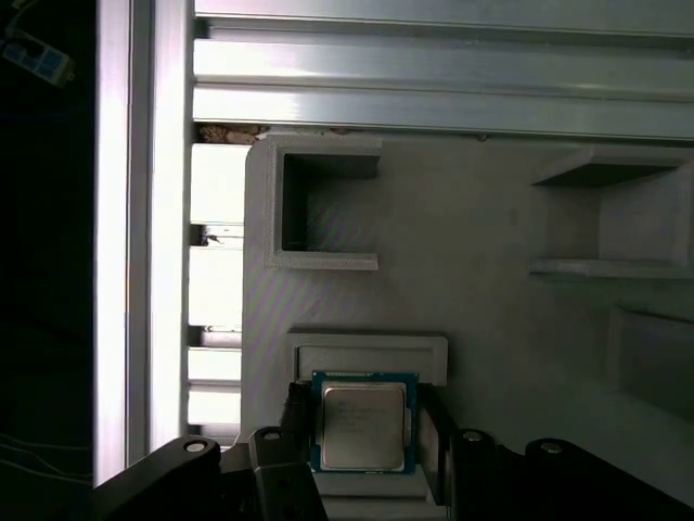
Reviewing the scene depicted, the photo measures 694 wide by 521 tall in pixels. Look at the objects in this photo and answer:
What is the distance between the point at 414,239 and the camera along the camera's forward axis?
0.533 feet

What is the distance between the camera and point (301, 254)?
0.410 ft

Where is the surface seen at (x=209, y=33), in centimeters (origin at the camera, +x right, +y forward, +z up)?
(-5.3, 16.7, 9.3)

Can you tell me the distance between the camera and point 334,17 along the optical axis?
0.165 m

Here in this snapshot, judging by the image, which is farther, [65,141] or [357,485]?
[65,141]

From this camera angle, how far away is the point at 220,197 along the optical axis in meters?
0.168

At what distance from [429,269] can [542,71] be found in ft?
0.297

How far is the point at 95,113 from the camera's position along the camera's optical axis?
167 millimetres

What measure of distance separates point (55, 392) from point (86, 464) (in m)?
0.188

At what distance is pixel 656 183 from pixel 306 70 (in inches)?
5.04

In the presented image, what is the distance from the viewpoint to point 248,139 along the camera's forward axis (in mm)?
170

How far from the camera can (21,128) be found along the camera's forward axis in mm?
963

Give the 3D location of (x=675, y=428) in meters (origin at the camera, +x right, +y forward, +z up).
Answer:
(0.129, 0.166, -0.062)

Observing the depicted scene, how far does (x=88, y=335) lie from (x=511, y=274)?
1.077 metres

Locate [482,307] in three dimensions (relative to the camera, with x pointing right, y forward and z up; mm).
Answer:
(52, 163, -15)

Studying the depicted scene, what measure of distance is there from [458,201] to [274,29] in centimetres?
9.8

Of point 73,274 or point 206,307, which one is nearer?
point 206,307

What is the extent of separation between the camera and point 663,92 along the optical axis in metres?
0.168

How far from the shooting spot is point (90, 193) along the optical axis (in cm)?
97.7

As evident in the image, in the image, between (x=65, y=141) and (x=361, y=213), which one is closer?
(x=361, y=213)

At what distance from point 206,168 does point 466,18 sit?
11.7 cm
